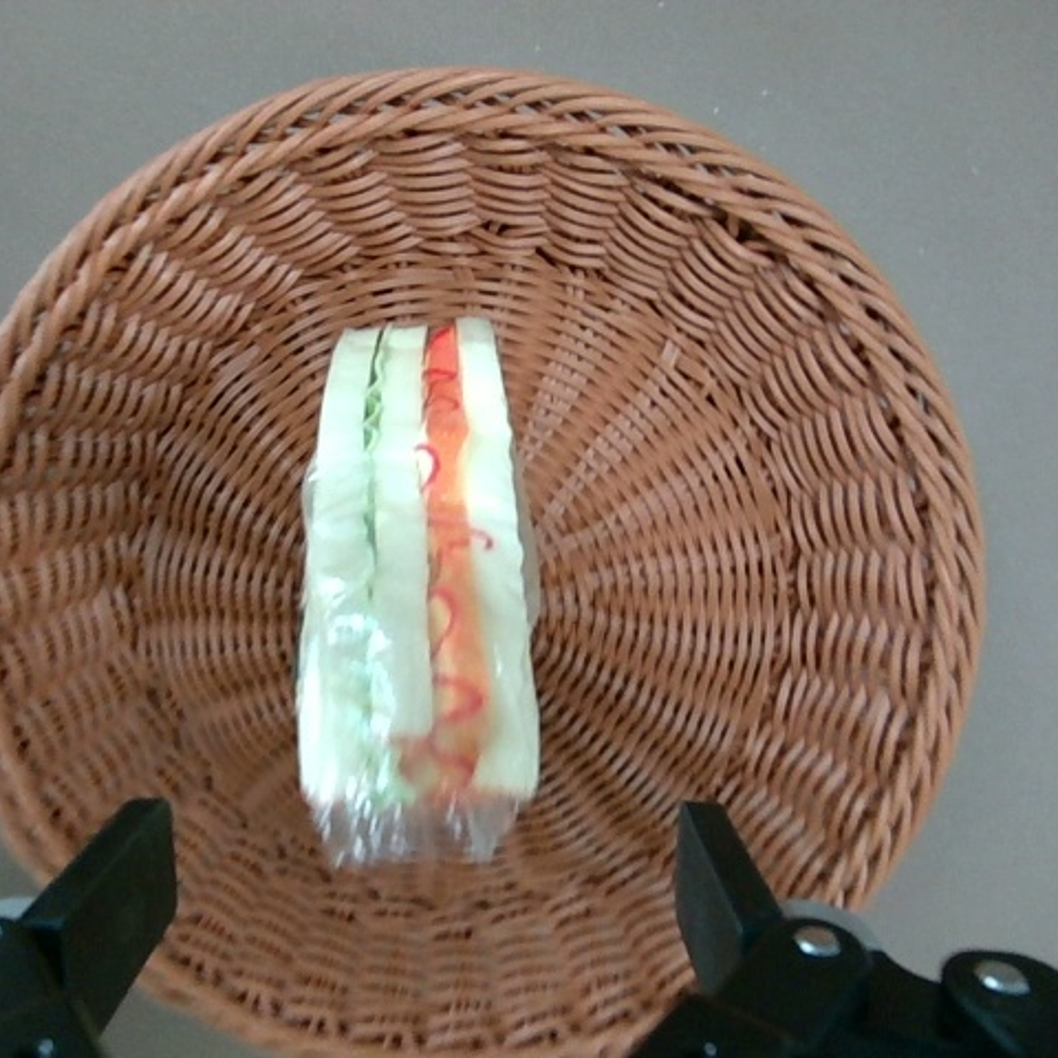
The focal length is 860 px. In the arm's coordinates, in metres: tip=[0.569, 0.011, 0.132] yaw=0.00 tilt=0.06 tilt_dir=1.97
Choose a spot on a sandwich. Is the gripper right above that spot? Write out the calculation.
Sandwich: at (419, 598)
Spot straight below the gripper: (433, 809)
Offset right in the picture ≈ -0.004 m
Offset up in the picture ≈ 0.038 m
Picture right, in the arm's axes = (cos(yaw), sin(yaw)) = (cos(0.00), sin(0.00)) = (1.000, 0.000)
Picture up, in the arm's axes = (-sin(yaw), cos(yaw)) = (0.000, 1.000)
Move = offset right × picture right + offset up × picture up = -0.004 × (1.000, 0.000) + 0.038 × (0.000, 1.000) = (-0.004, 0.038) m
Goal = tip + move = (0.569, 0.011) + (-0.004, 0.038) = (0.565, 0.049) m
Distance to move = √((-0.004)² + 0.038²) = 0.038 m
Lined up (within 0.02 m)? 0.038 ≥ 0.02, so no
